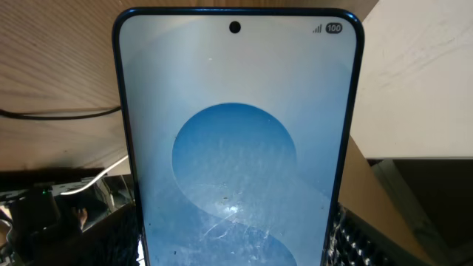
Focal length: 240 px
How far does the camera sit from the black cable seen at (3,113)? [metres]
0.246 m.

